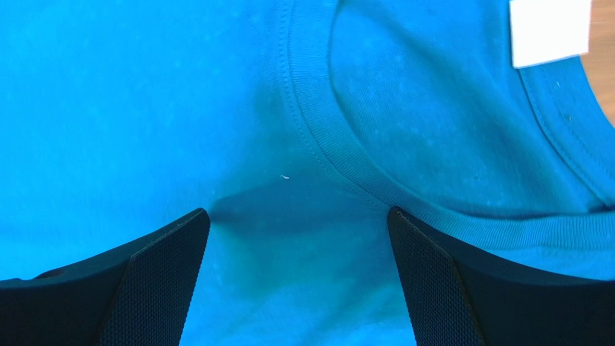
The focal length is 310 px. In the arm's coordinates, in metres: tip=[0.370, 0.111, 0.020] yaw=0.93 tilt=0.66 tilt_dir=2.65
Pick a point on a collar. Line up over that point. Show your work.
Collar: pixel (361, 173)
Spot straight below the gripper: (299, 213)
Offset right in the image ≈ 0.029 m
Offset up in the image ≈ 0.022 m
Image right, in the arm's axes = (cos(yaw), sin(yaw)) = (cos(0.93), sin(0.93)) = (0.598, 0.802)
Image up, in the arm's axes = (-sin(yaw), cos(yaw)) = (-0.802, 0.598)
Move = offset right * image right + offset up * image up = 0.029 * (0.598, 0.802) + 0.022 * (-0.802, 0.598) = (0.000, 0.036) m
Goal = tip + move = (0.370, 0.111) + (0.000, 0.036) = (0.370, 0.147) m
Distance to move = sqrt(0.000^2 + 0.036^2) = 0.036 m
Already lined up (within 0.02 m)? 0.036 >= 0.02, so no
